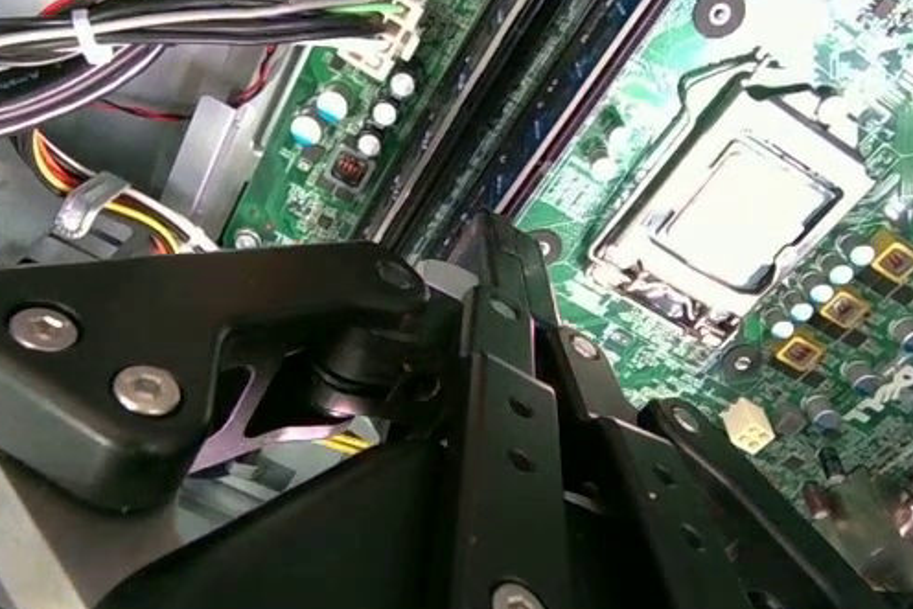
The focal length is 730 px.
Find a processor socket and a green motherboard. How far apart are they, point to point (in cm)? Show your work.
Processor socket: pixel (748, 183), depth ~ 19.0 cm
Green motherboard: pixel (818, 19), depth ~ 17.1 cm
Difference in the image plane ~ 3.7 cm
Depth difference = 19.0 - 17.1 = 1.9 cm
Total distance = sqrt(difference in the image plane**2 + depth difference**2) = sqrt(3.7**2 + 1.9**2) = 4.2 cm
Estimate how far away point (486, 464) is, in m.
0.08
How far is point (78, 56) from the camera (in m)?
0.14
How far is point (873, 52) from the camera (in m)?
0.17
